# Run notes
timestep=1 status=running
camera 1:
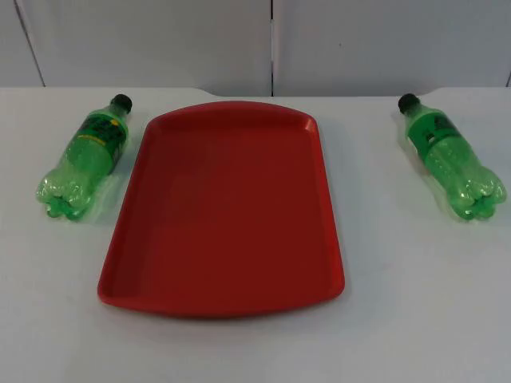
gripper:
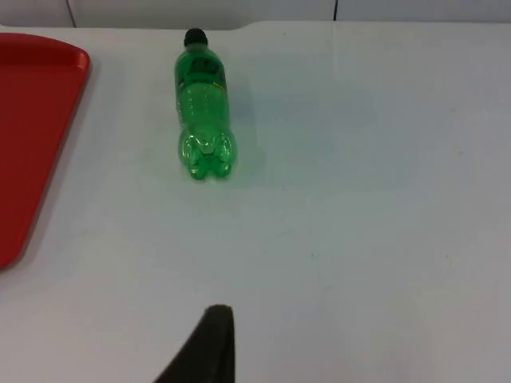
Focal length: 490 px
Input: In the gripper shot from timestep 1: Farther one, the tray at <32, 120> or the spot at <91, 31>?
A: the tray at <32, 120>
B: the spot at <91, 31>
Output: B
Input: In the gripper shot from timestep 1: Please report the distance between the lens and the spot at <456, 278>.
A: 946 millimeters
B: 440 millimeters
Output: B
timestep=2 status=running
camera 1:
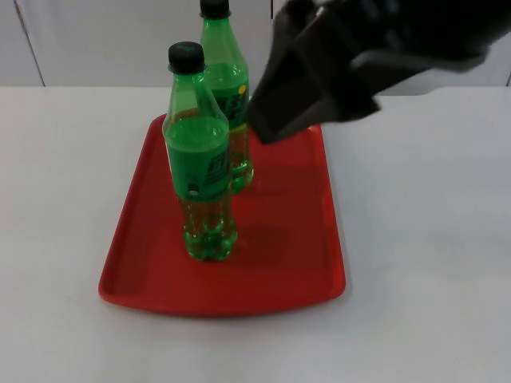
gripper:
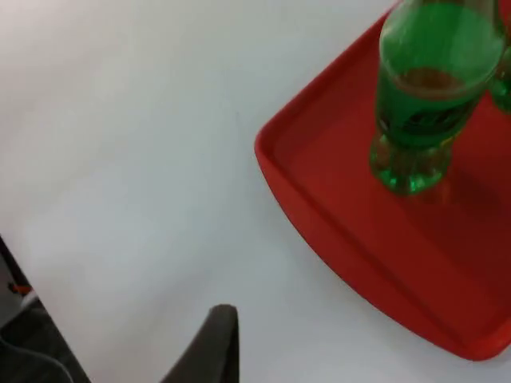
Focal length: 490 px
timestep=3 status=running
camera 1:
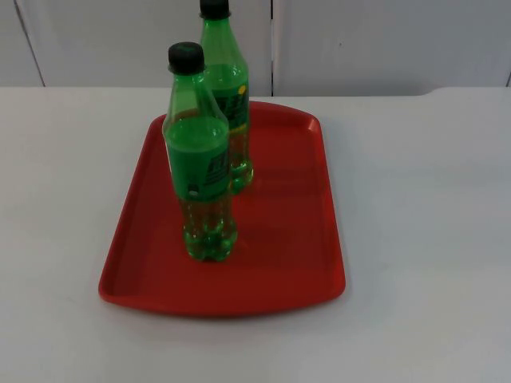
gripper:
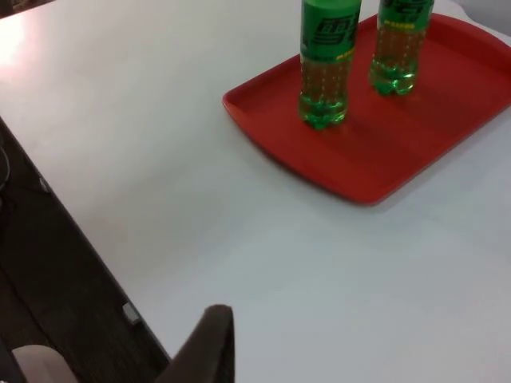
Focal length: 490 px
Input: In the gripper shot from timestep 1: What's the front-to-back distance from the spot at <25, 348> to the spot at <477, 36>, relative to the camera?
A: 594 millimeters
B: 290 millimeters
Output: B
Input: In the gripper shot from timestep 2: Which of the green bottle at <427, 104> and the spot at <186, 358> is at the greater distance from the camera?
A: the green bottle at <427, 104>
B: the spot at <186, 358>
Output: A
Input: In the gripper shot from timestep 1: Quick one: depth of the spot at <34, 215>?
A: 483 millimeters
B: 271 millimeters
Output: A
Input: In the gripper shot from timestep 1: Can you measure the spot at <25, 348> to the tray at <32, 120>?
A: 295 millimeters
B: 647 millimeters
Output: A
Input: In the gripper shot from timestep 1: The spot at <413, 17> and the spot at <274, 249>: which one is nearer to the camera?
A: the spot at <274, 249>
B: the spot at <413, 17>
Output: A
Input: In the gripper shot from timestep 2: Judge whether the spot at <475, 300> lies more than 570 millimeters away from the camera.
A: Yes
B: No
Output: B
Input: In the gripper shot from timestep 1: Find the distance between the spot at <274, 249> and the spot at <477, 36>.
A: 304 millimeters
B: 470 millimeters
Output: B
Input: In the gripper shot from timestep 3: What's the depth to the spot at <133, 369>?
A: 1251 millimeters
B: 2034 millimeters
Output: A
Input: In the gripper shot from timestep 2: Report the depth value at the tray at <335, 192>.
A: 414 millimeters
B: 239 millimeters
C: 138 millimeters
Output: A
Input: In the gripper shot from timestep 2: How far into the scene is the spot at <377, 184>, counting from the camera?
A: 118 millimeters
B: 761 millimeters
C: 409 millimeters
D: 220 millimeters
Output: C
